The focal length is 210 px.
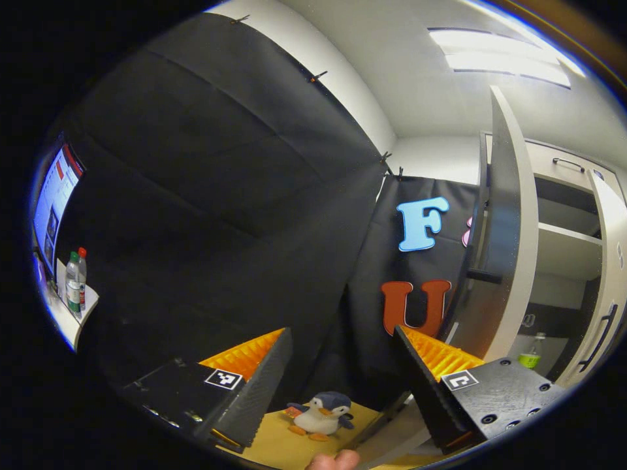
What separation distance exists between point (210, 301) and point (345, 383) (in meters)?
0.838

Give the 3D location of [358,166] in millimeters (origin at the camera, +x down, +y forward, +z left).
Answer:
(-405, 1032, -221)

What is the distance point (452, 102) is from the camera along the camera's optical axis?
3.996ft

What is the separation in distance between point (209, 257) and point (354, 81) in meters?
1.882

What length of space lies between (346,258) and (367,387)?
80.1 centimetres

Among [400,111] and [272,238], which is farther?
[400,111]

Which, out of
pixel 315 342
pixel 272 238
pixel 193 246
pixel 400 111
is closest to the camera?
pixel 193 246

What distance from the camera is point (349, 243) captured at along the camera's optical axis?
1071mm

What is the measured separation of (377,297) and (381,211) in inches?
22.36

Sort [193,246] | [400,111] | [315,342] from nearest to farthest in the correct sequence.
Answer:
[193,246] → [315,342] → [400,111]

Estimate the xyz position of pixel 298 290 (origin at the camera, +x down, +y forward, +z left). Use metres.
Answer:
(0.260, 0.850, 0.066)

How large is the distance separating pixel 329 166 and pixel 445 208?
0.660 m

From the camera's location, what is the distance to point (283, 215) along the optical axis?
76.5 centimetres

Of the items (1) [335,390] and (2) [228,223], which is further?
(1) [335,390]

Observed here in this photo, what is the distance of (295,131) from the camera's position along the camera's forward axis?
68.0cm

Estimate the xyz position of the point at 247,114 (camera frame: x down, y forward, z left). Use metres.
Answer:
(-0.408, 0.520, 0.218)

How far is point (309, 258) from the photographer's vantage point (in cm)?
87.3

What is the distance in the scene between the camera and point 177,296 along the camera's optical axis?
524 millimetres

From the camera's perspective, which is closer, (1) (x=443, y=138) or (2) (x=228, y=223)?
(2) (x=228, y=223)

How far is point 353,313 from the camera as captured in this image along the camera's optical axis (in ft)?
3.252

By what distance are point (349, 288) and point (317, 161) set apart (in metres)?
0.720

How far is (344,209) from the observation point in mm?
1006

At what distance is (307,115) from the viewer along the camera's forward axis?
0.684 metres
